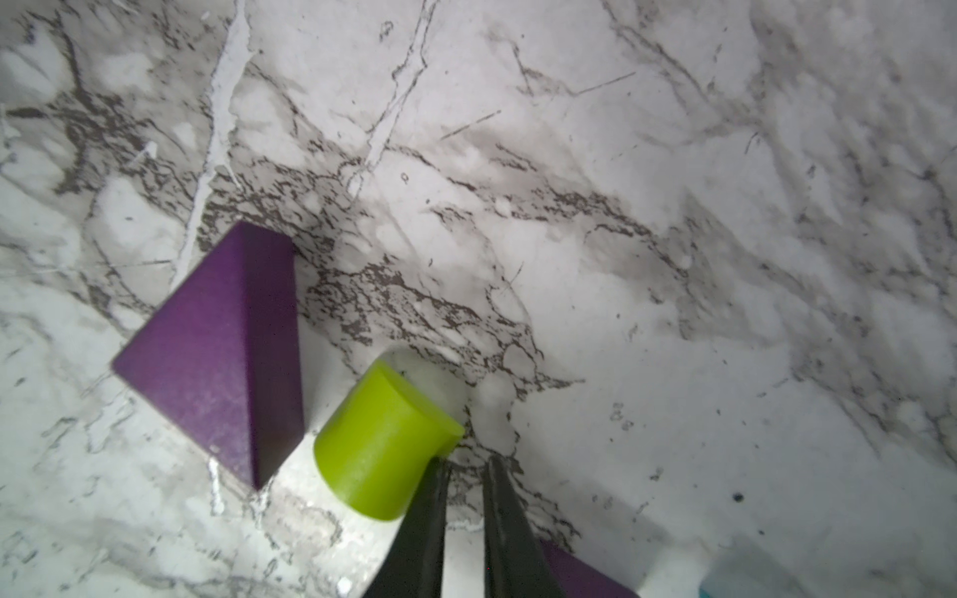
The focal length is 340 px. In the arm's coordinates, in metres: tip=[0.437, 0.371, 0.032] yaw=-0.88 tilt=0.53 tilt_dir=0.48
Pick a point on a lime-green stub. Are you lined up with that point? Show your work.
Lime-green stub: at (383, 445)
Where the gripper would land: (466, 463)
Gap right in the picture ≈ -0.025 m
Gap up in the picture ≈ 0.012 m
Picture right, in the arm's axes = (cos(yaw), sin(yaw)) = (cos(-0.88), sin(-0.88)) = (0.637, -0.771)
Picture up, in the arm's axes = (-sin(yaw), cos(yaw)) = (0.771, 0.637)
Move = gap right × picture right + gap up × picture up = -0.025 × (0.637, -0.771) + 0.012 × (0.771, 0.637) = (-0.007, 0.027) m
Goal = tip + move = (0.437, 0.371) + (-0.007, 0.027) = (0.430, 0.398) m
Distance to move = √((-0.007)² + 0.027²) = 0.028 m
Lined up (within 0.02 m)? 0.028 ≥ 0.02, so no
